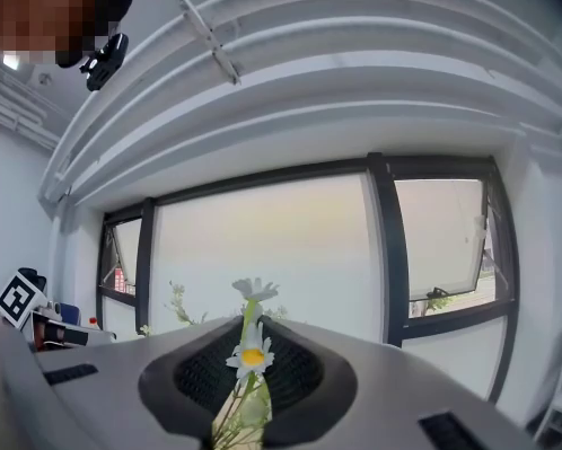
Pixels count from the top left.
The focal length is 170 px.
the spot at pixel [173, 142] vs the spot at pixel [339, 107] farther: the spot at pixel [173, 142]
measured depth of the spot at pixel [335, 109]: 661 mm
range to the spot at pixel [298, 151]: 831 mm
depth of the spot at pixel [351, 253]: 847 mm
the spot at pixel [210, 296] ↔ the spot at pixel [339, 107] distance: 1212 mm
